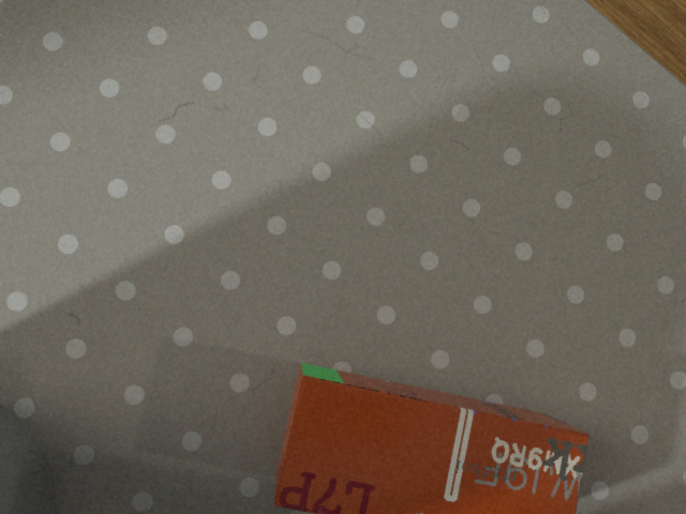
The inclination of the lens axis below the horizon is 83°.
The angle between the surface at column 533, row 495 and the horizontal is 0°.
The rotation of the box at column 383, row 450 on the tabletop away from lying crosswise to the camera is 12°.
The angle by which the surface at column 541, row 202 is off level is 0°.
